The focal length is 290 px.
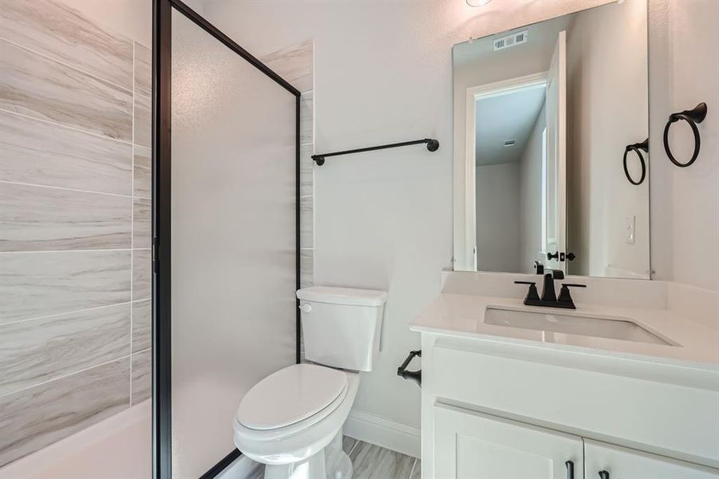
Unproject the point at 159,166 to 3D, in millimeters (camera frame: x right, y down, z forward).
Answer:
(-648, -236, 937)

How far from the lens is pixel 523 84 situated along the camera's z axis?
121 centimetres

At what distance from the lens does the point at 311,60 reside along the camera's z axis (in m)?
1.64

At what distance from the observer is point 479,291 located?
121 cm

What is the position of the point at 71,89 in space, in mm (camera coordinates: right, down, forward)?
(-1283, -667, 1289)

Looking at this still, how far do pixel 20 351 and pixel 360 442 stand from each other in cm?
152

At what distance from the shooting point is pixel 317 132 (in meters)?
1.64

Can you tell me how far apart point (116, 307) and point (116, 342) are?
17 cm

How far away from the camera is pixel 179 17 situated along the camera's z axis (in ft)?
3.36

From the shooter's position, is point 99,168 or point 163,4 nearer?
point 163,4

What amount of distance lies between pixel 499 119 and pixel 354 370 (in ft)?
4.29

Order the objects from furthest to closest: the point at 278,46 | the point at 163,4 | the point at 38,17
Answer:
the point at 278,46, the point at 38,17, the point at 163,4

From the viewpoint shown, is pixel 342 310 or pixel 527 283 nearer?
pixel 527 283

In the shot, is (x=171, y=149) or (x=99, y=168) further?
(x=99, y=168)

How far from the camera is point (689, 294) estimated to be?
0.87 meters

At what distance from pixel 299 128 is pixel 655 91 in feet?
5.04

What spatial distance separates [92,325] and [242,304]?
0.71 m

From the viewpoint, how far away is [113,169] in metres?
1.42

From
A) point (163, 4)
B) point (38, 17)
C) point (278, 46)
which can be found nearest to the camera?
point (163, 4)

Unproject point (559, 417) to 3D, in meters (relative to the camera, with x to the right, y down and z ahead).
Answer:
(0.44, 0.39, 0.64)

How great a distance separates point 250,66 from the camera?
137 cm

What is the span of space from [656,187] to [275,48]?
6.47ft

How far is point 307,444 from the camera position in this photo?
940 mm
